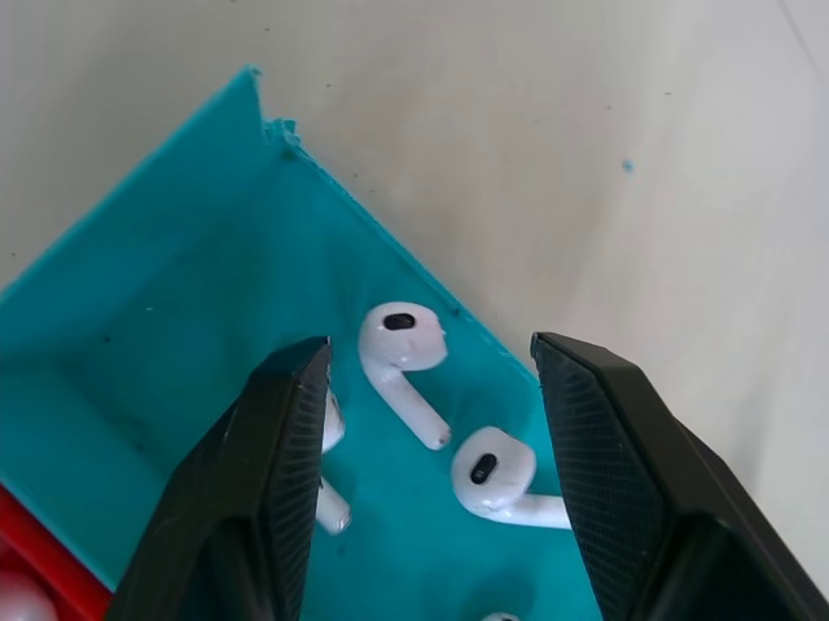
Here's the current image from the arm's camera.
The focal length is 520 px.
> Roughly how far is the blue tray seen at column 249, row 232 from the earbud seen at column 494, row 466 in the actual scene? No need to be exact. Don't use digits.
Seventy-one millimetres.
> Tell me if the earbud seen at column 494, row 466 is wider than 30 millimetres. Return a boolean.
False
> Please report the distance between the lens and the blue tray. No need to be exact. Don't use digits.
One hundred ten millimetres.
